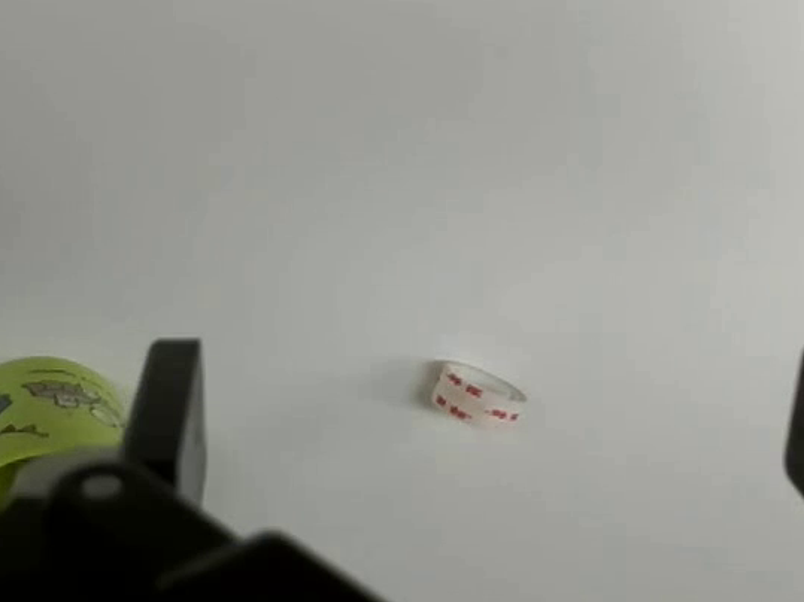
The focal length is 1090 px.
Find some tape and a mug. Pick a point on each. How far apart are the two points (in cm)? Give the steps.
Tape: at (479, 392), depth ≈ 54.0 cm
Mug: at (27, 409), depth ≈ 44.6 cm
Offset in the image plane ≈ 20.0 cm
Depth offset = 54.0 - 44.6 = 9.4 cm
Distance = √(offset in the image plane² + depth offset²) = √(20.0² + 9.4²) = 22.1 cm
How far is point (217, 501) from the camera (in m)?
0.545
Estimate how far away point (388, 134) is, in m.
0.509
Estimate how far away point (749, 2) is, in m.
0.538
